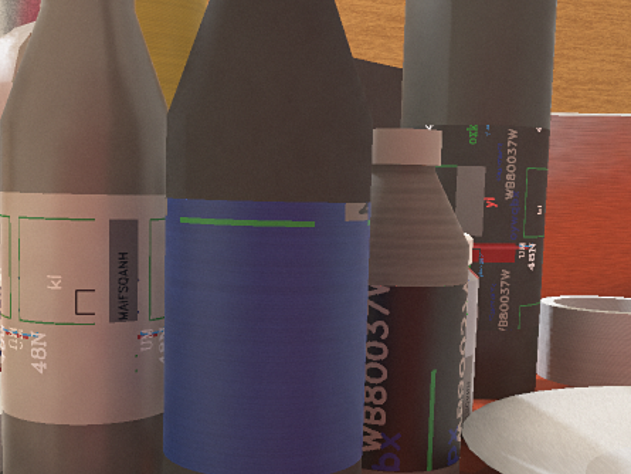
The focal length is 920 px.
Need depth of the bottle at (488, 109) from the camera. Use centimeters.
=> 51.6 cm
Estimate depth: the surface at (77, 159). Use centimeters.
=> 28.9 cm
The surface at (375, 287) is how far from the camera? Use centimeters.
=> 33.4 cm
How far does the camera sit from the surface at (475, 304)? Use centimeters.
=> 42.4 cm
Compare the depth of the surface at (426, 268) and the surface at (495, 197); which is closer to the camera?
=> the surface at (426, 268)
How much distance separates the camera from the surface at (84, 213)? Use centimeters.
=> 29.0 cm
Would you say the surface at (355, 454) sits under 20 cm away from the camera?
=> no
